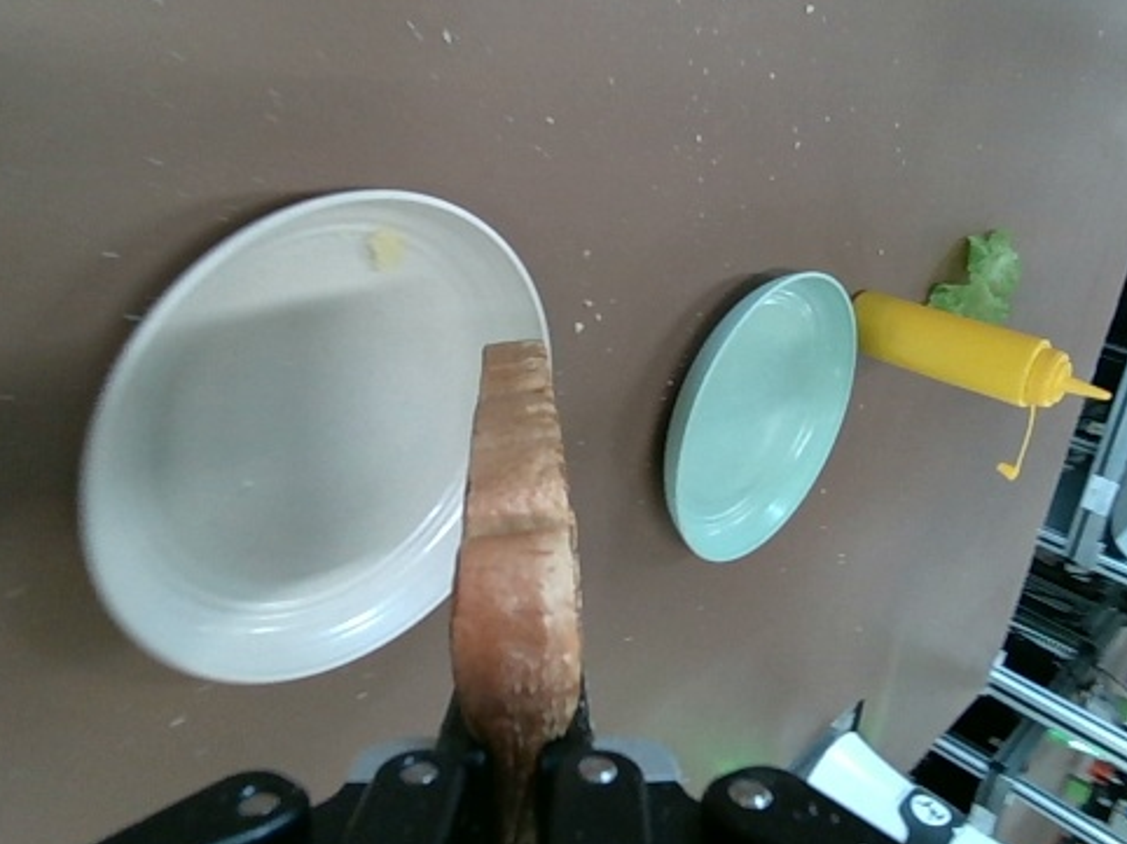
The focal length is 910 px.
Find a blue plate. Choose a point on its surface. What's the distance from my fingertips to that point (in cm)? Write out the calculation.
Where the fingertips would meet: pixel (524, 700), depth ≈ 16.4 cm
Blue plate: pixel (763, 400), depth ≈ 61.5 cm
Ahead = object depth − fingertip depth = 61.5 − 16.4 = 45.1 cm
Right of the fingertips ≈ 13.4 cm
Down from the fingertips ≈ -3.3 cm
Distance = √(ahead² + right² + down²) = √(45.1² + 13.4² + (-3.3)²) = 47.2 cm
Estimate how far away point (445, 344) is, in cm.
39.0
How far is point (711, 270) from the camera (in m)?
0.534
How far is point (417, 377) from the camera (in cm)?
38.3
